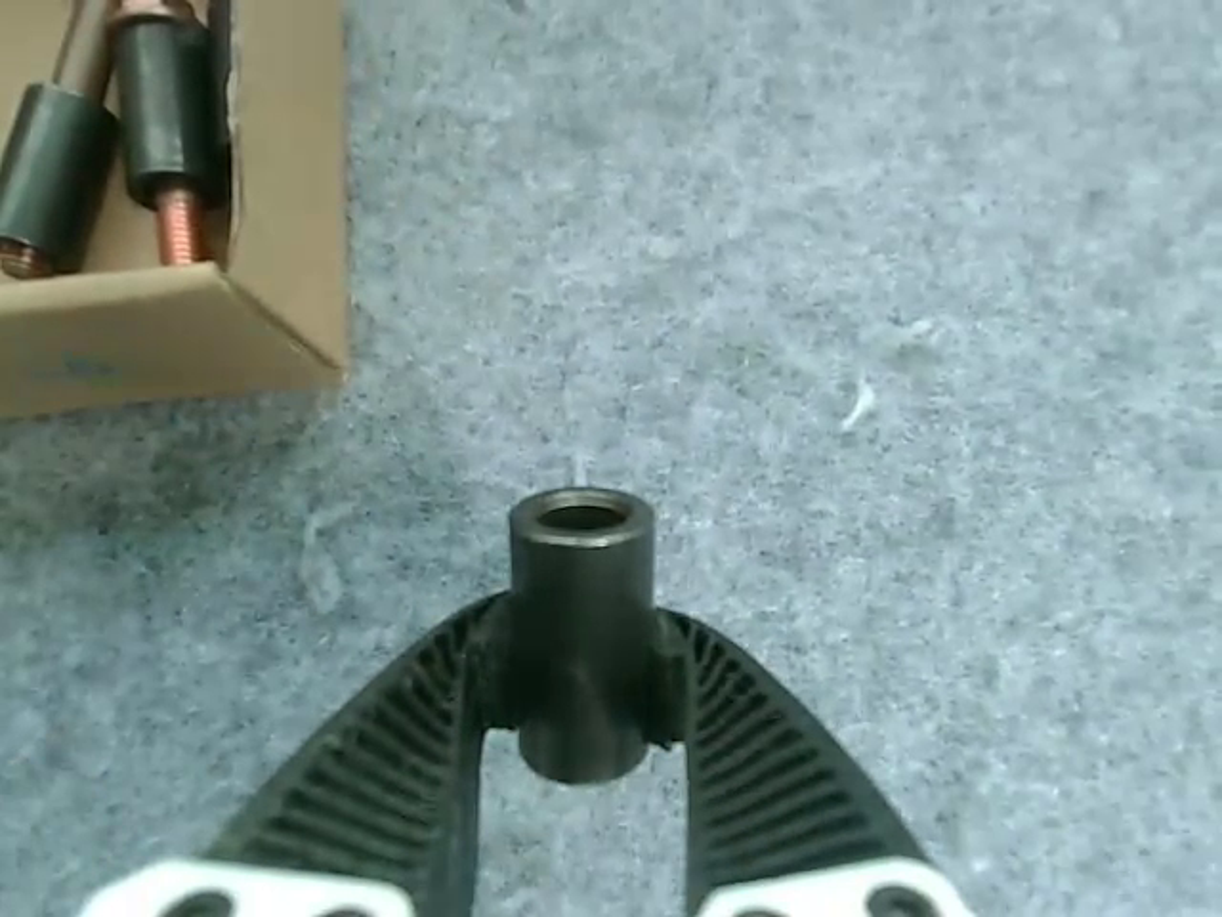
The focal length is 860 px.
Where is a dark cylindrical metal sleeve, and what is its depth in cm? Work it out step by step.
Pixel: (583, 612)
Edge pixels: (584, 490), (584, 782)
Size in the image = 782 - 490 = 292 px
Physical size: about 3.8 cm
Distance = focal length * physical size / size in the image = 860 * 3.8 / 292 = 11.2 cm
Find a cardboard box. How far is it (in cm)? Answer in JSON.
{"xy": [128, 329], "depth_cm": 14.1}
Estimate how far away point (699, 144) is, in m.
0.186
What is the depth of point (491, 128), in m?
0.189
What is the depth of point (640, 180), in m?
0.185
